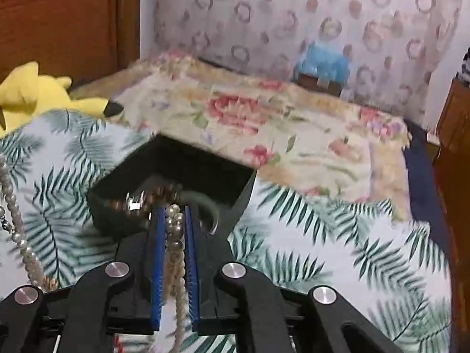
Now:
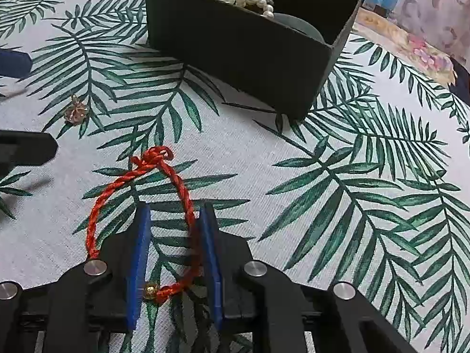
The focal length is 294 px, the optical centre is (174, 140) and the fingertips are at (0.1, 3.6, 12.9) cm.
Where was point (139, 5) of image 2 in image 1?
[88, 181]
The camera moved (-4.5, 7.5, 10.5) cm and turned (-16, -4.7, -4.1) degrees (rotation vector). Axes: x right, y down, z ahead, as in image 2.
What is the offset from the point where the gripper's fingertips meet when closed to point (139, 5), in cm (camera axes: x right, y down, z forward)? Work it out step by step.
In image 1: (88, 181)
Lens distortion: too large to triangulate
Depth by eye: about 26.8 cm
Right of the camera: about -3.5 cm
Down from the camera: about -13.5 cm
Offset = (right, down, depth) - fingertips = (-3.5, -13.5, 26.8) - (0.1, 3.6, 12.9) = (-3.6, -17.1, 13.9) cm
Between the fingers? no
